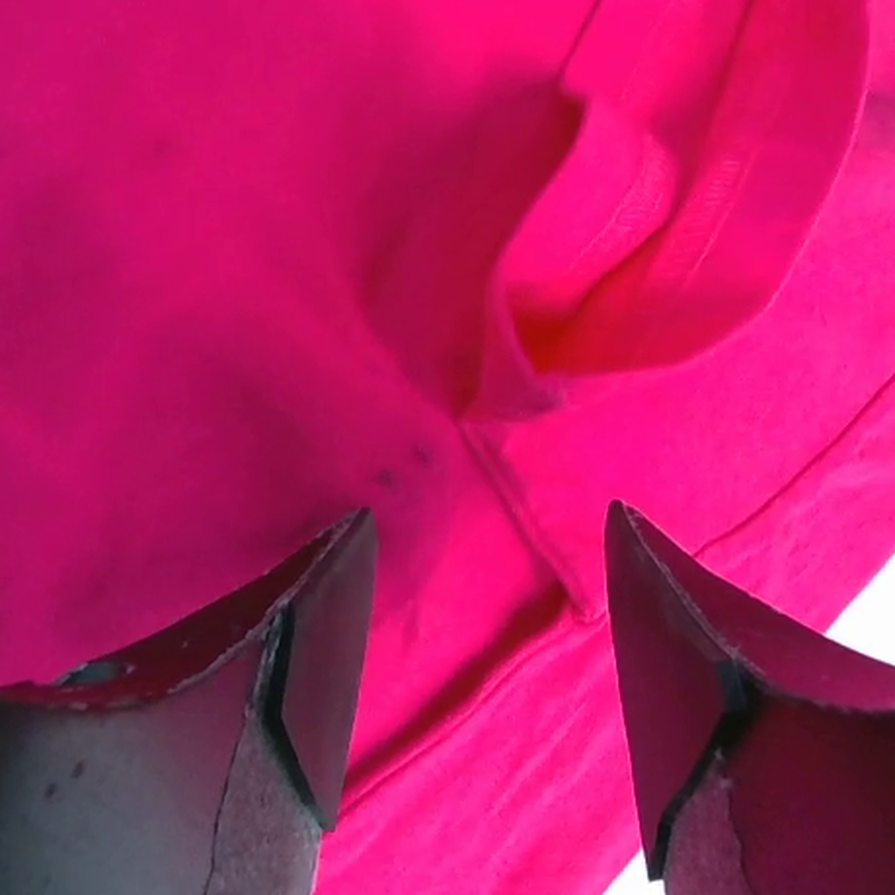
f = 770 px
What's the forward offset of the red cloth seen at (246, 252) from the fingertips along the tool axis?
a) 2.2 centimetres
b) 7.7 centimetres
c) 4.1 centimetres
=> a
Quick one: lateral offset from the jaws to the red cloth seen at (246, 252)?
a) left: 3.9 centimetres
b) right: 3.9 centimetres
=> a
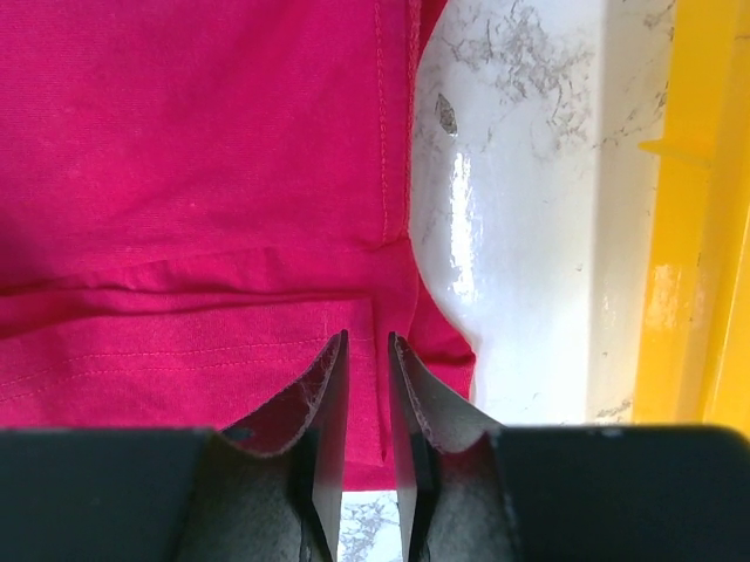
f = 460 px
What's the forward offset of the red cloth seen at (204, 155) from the fingertips along the tool axis?
a) 2.6 centimetres
b) 4.4 centimetres
c) 1.6 centimetres
d) 0.9 centimetres
=> b
Quick one: lateral offset from the jaws to the red cloth seen at (204, 155)?
a) left: 5.1 centimetres
b) right: 5.1 centimetres
=> a
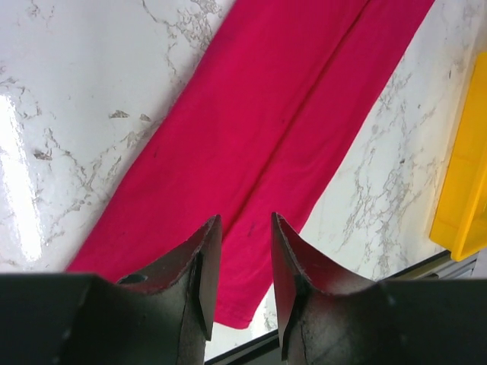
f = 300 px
What's the forward offset of the red cloth seen at (253, 142) from the fingertips along the tool axis?
a) 7.5 centimetres
b) 27.6 centimetres
c) 14.4 centimetres
d) 3.9 centimetres
=> c
Quick one: lateral offset from the jaws to the red cloth seen at (253, 142)?
=> right: 0.7 centimetres
